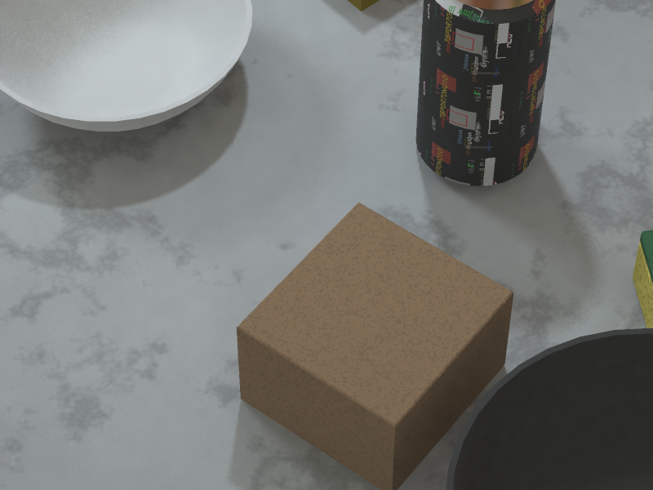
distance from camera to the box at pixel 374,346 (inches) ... 35.5
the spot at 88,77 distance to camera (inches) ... 42.6
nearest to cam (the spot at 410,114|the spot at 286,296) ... spot at 286,296
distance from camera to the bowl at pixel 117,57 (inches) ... 42.9
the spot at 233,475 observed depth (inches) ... 36.5
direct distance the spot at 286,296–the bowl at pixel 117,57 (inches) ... 9.2
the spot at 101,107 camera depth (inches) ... 42.0
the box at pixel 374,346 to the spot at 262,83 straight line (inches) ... 9.2
